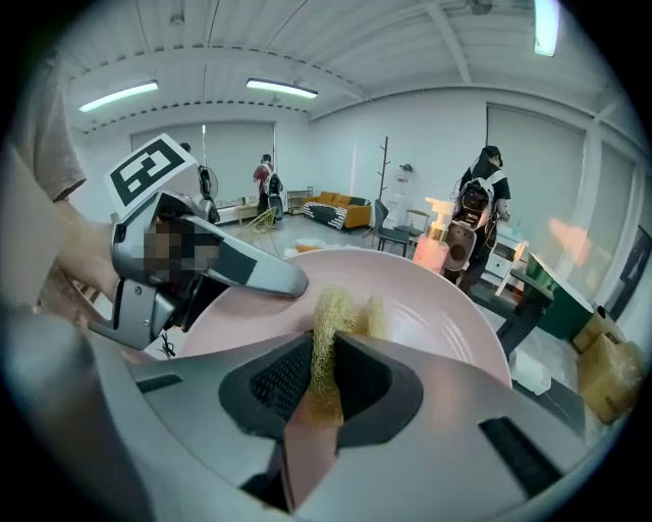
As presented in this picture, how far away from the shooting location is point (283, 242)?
2542 mm

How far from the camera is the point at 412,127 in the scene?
188.2 centimetres

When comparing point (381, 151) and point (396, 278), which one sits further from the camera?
point (381, 151)

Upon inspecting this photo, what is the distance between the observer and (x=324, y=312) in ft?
0.349

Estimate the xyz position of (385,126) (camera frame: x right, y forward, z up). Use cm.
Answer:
(110.4, 219.6, 237.1)

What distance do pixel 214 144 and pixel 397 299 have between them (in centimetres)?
445.5

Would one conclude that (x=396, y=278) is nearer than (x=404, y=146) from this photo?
Yes

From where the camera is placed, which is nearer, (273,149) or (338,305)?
(338,305)

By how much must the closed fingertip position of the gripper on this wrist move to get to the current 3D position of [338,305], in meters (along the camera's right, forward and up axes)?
(0.017, 0.002, 0.018)

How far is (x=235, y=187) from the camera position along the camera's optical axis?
10.968 ft

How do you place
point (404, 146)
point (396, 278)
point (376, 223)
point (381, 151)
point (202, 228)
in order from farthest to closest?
point (381, 151) > point (404, 146) > point (376, 223) > point (396, 278) > point (202, 228)

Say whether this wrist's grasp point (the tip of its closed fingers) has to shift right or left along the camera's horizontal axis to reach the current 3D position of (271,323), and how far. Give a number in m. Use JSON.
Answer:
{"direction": "left", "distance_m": 0.039}

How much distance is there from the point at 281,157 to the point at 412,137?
10.162ft

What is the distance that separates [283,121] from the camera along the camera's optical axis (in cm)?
312.2

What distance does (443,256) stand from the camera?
23.5 centimetres

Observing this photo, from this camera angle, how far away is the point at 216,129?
8.084 feet

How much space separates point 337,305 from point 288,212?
4.469 meters

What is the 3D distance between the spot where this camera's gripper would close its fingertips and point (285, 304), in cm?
3.8

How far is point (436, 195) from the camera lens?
78.35 inches

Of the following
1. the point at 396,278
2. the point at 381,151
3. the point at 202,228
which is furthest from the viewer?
the point at 381,151

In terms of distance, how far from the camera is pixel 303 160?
12.587 feet

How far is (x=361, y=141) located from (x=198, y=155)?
3608 mm

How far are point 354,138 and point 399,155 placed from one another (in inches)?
45.44

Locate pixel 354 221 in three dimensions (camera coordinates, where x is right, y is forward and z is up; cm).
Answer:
(56.5, 291.4, 69.0)

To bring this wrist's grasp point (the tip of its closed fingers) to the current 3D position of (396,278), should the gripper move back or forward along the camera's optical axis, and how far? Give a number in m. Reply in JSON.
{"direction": "forward", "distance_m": 0.029}

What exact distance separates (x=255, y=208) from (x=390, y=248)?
3.121 m

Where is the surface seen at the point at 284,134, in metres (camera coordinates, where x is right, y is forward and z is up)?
(-1.039, 3.300, 3.196)
